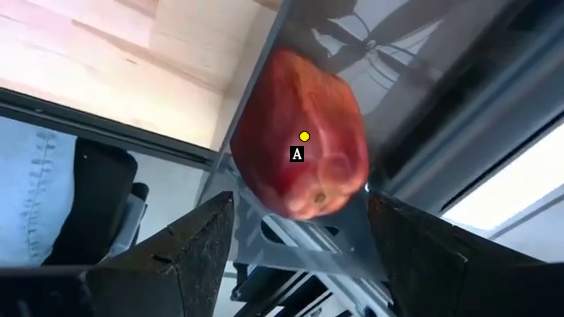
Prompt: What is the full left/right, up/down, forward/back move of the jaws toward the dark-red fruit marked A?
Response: Left: 0.001 meters, up: 0.021 meters, forward: 0.023 meters

